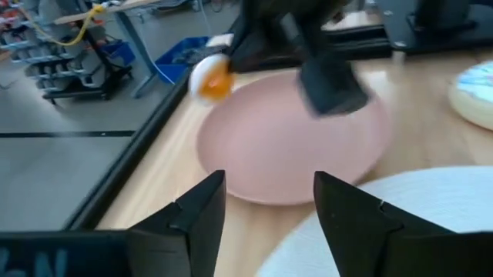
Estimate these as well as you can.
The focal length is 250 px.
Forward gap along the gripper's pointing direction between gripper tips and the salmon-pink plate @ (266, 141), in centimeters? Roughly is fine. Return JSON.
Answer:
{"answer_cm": 16}
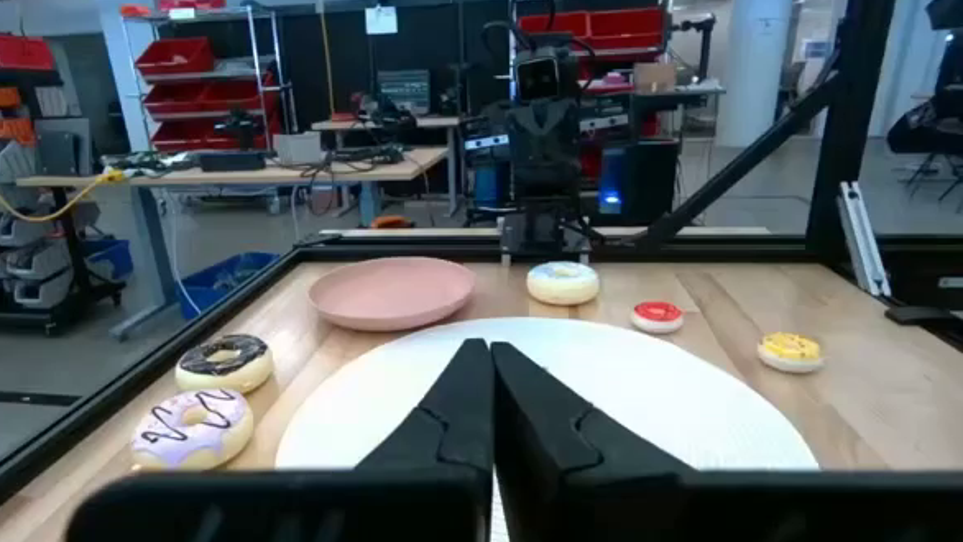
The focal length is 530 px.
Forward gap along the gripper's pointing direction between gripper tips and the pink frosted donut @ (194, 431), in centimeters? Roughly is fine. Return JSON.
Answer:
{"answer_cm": 21}
